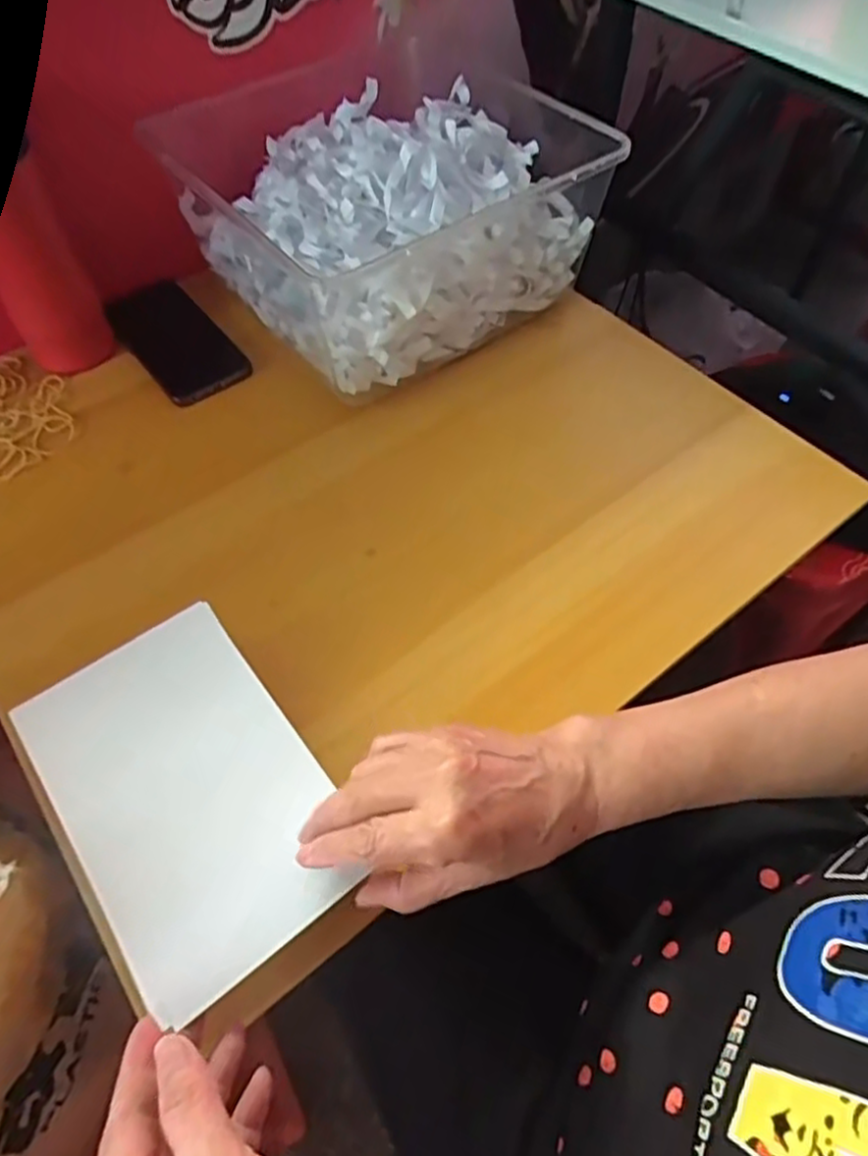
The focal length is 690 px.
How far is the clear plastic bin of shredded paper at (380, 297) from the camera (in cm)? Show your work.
Edge pixels: (255, 316), (622, 133)
Real span ≈ 36.2 cm
Span in the image = √((622 − 255)² + (316 − 133)²) = 410 px
Depth = focal length × real span ÷ span in the image = 690 × 36.2 ÷ 410 = 60.9 cm
